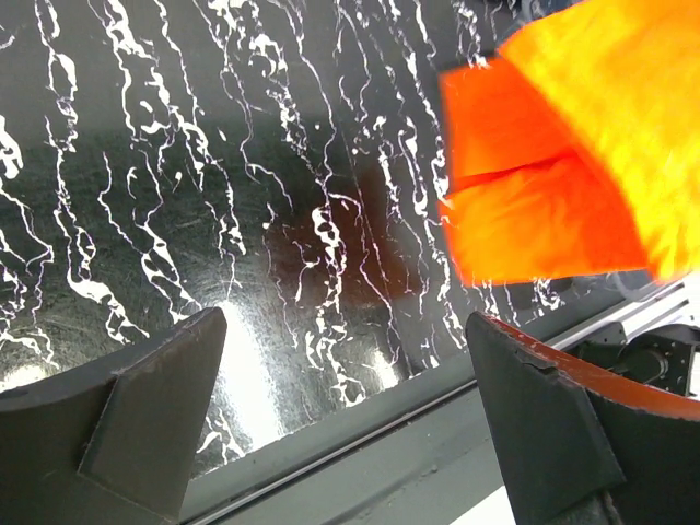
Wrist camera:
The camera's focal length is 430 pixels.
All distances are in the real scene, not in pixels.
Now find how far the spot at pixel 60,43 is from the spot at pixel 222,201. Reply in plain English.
Around 184 mm, point to point.

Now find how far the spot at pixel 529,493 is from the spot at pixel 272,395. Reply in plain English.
Around 323 mm, point to point.

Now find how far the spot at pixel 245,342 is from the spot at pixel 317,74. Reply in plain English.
Around 296 mm, point to point.

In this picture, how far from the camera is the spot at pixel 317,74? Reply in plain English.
466 mm or so.

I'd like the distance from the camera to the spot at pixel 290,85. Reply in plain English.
About 448 mm from the camera.

